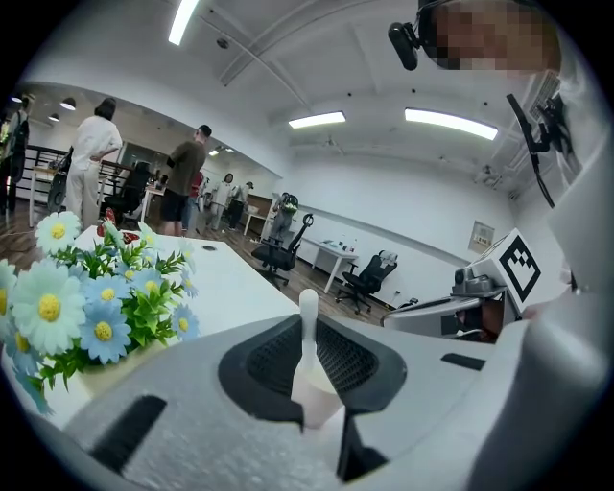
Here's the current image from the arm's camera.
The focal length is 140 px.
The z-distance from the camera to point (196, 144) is 1.16 m.
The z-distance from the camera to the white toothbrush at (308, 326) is 0.10 m.
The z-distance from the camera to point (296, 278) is 2.66 m.
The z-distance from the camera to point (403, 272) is 2.49 m.
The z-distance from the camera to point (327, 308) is 2.03 m.
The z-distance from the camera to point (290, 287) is 2.24 m.
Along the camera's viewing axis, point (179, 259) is 0.11 m out.
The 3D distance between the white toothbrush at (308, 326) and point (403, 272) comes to 3.06 m.
